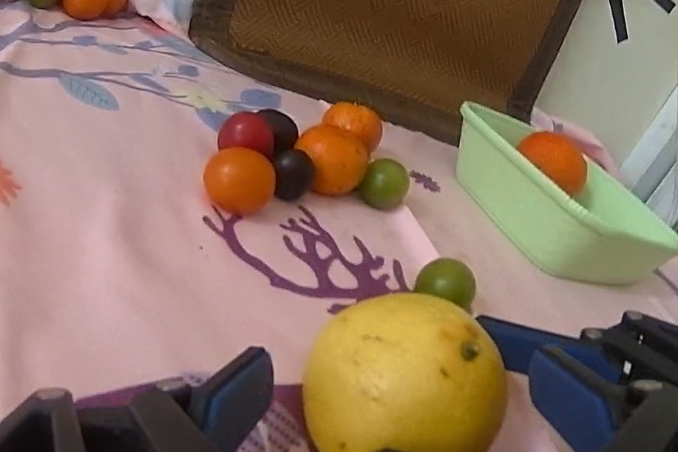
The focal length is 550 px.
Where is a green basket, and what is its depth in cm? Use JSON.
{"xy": [551, 223], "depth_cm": 34.2}
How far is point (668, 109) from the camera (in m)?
0.743
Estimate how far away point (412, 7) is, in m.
0.508
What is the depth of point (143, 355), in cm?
15.4
